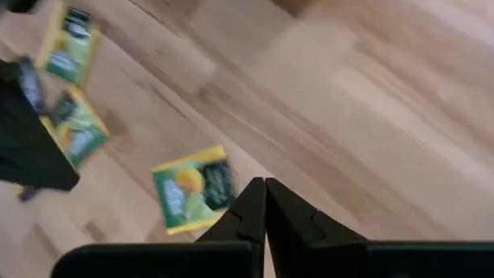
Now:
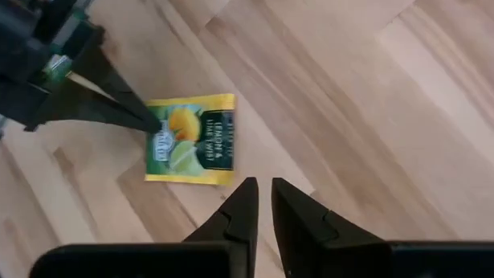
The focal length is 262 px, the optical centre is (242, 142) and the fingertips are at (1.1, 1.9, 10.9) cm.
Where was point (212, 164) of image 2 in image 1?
[220, 206]
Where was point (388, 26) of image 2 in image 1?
[339, 70]
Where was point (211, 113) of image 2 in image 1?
[209, 165]
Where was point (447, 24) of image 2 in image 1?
[383, 61]
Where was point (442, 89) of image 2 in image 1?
[392, 108]
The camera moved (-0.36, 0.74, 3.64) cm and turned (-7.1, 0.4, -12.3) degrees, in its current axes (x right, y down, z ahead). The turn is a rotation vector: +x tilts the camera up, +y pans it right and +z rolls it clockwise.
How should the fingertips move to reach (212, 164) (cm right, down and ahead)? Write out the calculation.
Same point in image 1: (220, 206)
Lens distortion: small
With the camera's turn undone = (220, 206) rotated by (7.1, -0.4, 12.3) degrees = (209, 167)
Shift in x = 209 - 212 = -3 px, too small to triangulate
Depth by eye ≈ 19.4 cm
Right of the camera = (x - centre x) × depth / focal length = (212 - 242) × 19.4 / 262 = -2.2 cm
Down from the camera = (y - centre y) × depth / focal length = (164 - 142) × 19.4 / 262 = 1.6 cm
From the fingertips = (right, down, depth) - fingertips = (-2.2, 1.6, 19.4) - (1.1, 1.9, 10.9) = (-3.3, -0.3, 8.5) cm
Would the fingertips close on that exact spot? no
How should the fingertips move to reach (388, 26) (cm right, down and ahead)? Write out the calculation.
Same point in image 1: (339, 70)
Lens distortion: small
With the camera's turn undone = (339, 70) rotated by (7.1, -0.4, 12.3) degrees = (358, 58)
Shift in y = 58 - 26 = 32 px
Pixels from centre = 58 - 142 = -84 px
Depth = (focal length × move down - pixels from centre × move ahead) / shift = (262 × 0.74 - (-84) × 3.64) / 32 = (193.88 - (-305.76)) / 32 = 499.64 / 32 = 15.6 cm
Right of the camera = (x - centre x) × depth / focal length = (388 - 242) × 15.6 / 262 = 8.7 cm
Down from the camera = (y - centre y) × depth / focal length = (26 - 142) × 15.6 / 262 = -6.9 cm
From the fingertips = (right, down, depth) - fingertips = (8.7, -6.9, 15.6) - (1.1, 1.9, 10.9) = (7.6, -8.8, 4.7) cm
Would the fingertips close on that exact spot? no
